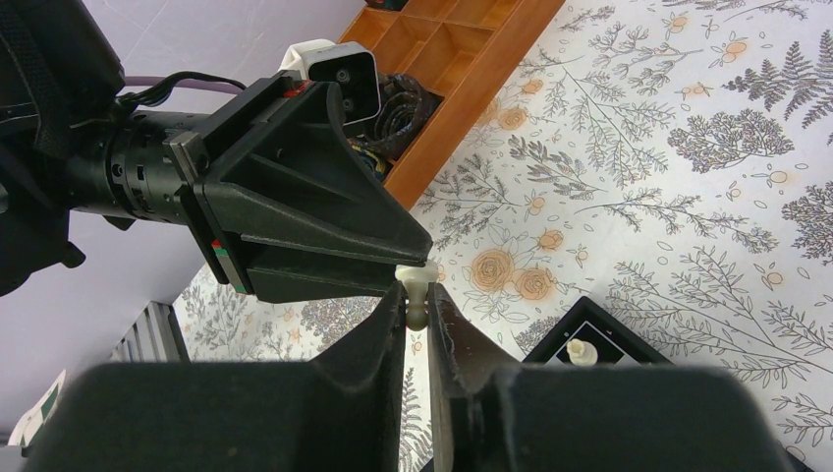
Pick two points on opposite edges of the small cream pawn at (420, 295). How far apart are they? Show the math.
Physical size ≈ 2.0 cm
Edge pixels: (416, 268), (425, 326)
Size in the image = √((425 - 416)² + (326 - 268)²) = 59 px
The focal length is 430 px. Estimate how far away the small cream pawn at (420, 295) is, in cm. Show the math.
Depth = focal length · physical size / size in the image = 430 · 2.0 / 59 = 14.6 cm
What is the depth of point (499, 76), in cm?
44.1
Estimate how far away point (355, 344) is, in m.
0.09
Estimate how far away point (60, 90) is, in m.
0.17
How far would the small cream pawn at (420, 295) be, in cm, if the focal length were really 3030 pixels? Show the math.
Depth = focal length · physical size / size in the image = 3030 · 2.0 / 59 = 102.7 cm
